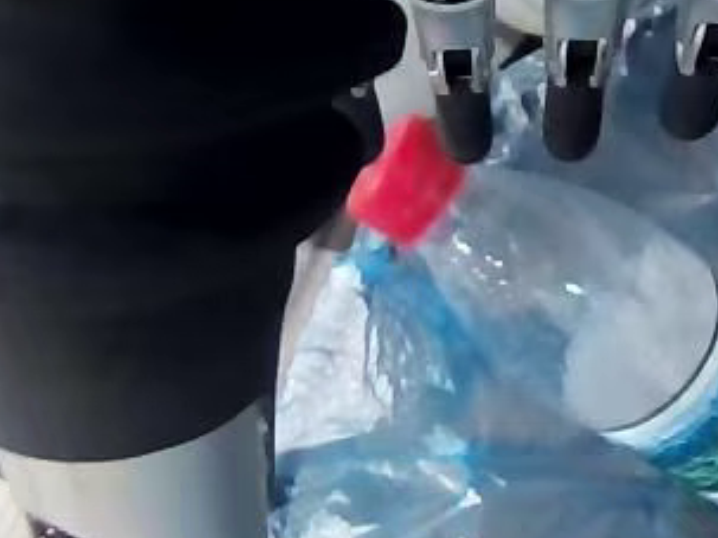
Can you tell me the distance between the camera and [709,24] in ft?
0.388

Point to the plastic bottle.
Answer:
(676,351)

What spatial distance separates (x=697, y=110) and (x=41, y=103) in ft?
0.413

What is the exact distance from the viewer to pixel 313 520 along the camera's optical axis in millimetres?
203

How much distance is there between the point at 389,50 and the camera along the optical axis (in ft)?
0.202

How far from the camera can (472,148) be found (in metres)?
0.151

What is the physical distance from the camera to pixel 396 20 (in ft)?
0.204

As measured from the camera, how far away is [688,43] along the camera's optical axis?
0.421 feet

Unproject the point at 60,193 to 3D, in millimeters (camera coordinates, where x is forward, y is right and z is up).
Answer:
(54, -21, 5)

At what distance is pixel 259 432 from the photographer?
0.280 ft

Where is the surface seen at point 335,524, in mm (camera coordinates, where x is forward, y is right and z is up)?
(202, -6, -72)

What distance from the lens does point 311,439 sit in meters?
0.214
